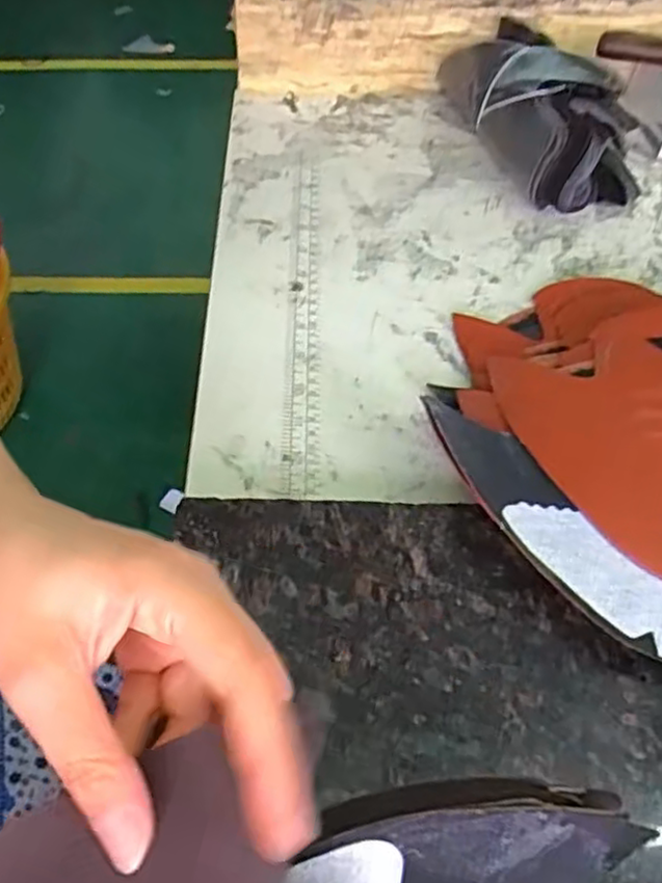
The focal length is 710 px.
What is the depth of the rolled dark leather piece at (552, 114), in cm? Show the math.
Edge pixels: (497, 27), (635, 199)
Real size ≈ 17.5 cm
Size in the image = sqrt((635 - 497)^2 + (199 - 27)^2) = 221 px
Depth = focal length * real size / size in the image = 710 * 17.5 / 221 = 56.2 cm
